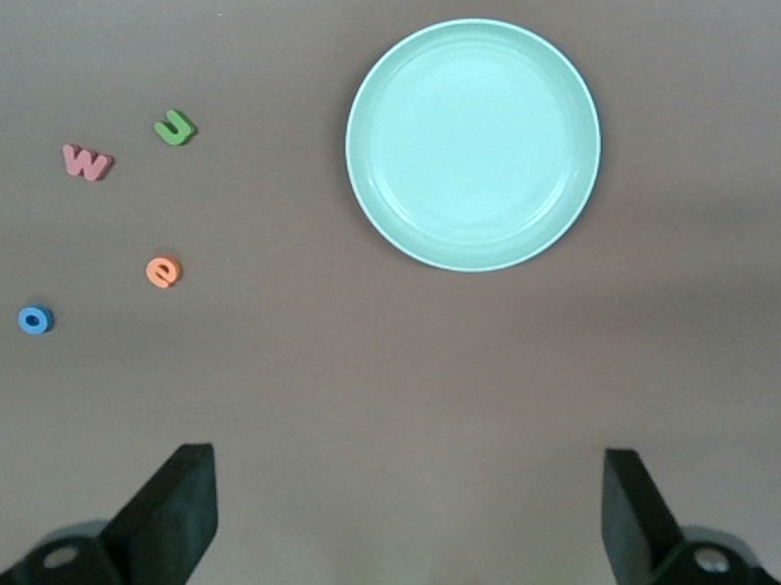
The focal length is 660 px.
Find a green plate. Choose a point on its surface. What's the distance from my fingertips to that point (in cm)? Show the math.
Where the fingertips would meet: at (415, 463), depth ≈ 16.4 cm
Green plate: at (472, 145), depth ≈ 53.4 cm
Forward = object depth − fingertip depth = 53.4 − 16.4 = 37.0 cm
Right of the fingertips ≈ 2.2 cm
Down from the fingertips ≈ -12.3 cm
Straight-line distance = √(forward² + right² + down²) = √(37.0² + 2.2² + (-12.3)²) = 39.1 cm
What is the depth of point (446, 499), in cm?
62.0
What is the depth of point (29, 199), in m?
0.545
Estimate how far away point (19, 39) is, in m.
0.514
